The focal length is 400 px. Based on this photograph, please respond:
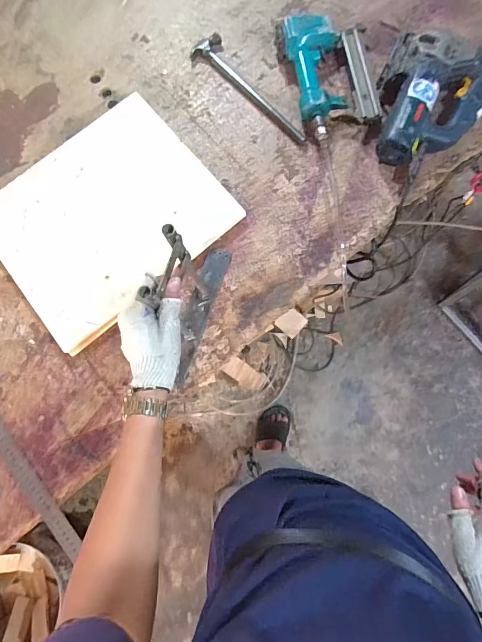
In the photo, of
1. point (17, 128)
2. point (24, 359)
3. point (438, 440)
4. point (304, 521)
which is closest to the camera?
point (304, 521)

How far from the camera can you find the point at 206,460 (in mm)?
1333

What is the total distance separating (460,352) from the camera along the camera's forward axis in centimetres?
132.8

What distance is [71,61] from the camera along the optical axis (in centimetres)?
79.7

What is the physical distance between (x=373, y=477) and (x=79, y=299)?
1.045 m

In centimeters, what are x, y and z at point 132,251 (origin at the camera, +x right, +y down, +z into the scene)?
(-18.5, -12.0, 69.1)

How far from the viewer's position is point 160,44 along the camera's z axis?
787mm

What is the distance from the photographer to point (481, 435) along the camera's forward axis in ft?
4.098

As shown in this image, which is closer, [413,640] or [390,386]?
[413,640]

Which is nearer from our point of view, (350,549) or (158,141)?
(350,549)

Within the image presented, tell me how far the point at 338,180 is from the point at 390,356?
0.815m

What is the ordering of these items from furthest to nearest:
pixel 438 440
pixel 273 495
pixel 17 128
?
pixel 438 440
pixel 17 128
pixel 273 495

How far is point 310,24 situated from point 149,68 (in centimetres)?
30.9

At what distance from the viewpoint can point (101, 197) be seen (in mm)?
712

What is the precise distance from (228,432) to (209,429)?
0.205 ft

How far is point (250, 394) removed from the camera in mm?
1365

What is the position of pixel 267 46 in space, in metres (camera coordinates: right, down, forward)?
(0.050, -0.528, 0.775)

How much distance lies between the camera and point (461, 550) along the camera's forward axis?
0.485 metres

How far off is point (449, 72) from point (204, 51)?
1.452 ft

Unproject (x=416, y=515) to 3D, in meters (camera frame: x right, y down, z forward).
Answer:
(0.527, 0.587, 1.215)

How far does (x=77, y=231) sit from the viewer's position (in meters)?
0.700

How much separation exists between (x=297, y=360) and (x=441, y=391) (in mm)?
472
